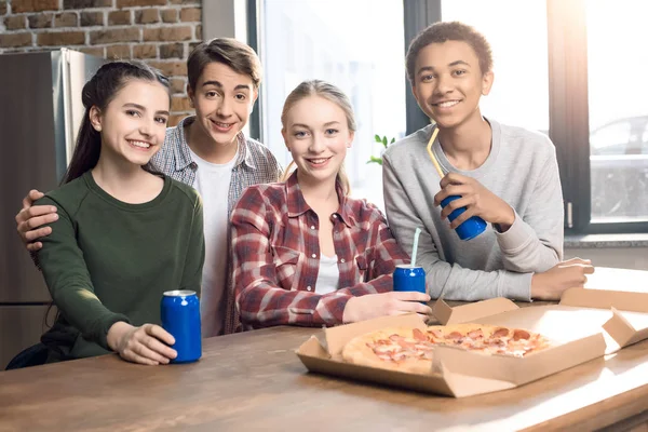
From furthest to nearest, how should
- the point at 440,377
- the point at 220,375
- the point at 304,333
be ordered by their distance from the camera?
1. the point at 304,333
2. the point at 220,375
3. the point at 440,377

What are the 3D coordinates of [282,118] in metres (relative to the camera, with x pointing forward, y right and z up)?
(2.04, -0.11, 0.26)

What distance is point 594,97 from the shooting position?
3.75 meters

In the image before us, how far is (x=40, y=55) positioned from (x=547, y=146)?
222 cm

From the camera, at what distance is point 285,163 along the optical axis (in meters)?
4.15

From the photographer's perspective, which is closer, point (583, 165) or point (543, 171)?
point (543, 171)

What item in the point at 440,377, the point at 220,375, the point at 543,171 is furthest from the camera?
the point at 543,171

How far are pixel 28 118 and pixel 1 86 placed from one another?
188 millimetres

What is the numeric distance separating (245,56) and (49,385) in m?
1.27

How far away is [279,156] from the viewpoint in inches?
162

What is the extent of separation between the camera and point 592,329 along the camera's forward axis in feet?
4.80

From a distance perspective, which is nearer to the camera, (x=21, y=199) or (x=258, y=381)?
(x=258, y=381)

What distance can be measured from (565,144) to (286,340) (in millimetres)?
2594

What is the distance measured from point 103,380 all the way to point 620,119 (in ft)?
10.4

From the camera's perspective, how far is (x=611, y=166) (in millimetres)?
3756

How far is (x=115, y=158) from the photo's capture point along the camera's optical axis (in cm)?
189

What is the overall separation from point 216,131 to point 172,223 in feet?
1.56

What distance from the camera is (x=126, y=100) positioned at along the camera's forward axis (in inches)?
73.6

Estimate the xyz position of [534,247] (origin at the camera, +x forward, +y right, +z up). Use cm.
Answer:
(191, 52, -8)

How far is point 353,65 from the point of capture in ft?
13.2

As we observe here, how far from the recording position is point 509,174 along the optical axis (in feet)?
6.94

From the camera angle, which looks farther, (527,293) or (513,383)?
(527,293)

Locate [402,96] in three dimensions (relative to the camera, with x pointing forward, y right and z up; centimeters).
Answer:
(395, 40, 61)
